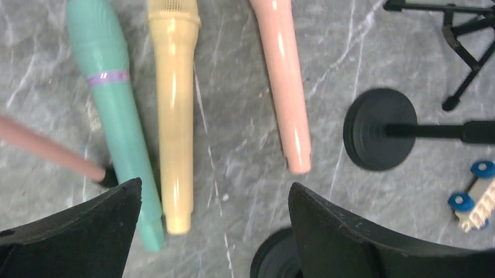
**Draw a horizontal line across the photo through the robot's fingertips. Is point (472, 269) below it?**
Yes.

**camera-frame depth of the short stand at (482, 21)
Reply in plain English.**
32.0cm.

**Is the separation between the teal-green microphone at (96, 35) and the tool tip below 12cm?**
no

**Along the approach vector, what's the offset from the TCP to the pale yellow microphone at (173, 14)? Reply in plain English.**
About 15.5cm along the axis.

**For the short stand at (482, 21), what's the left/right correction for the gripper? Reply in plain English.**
It's 30.6cm to the right.

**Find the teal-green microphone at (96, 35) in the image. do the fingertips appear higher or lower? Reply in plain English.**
In the image, the fingertips appear lower than the teal-green microphone at (96, 35).

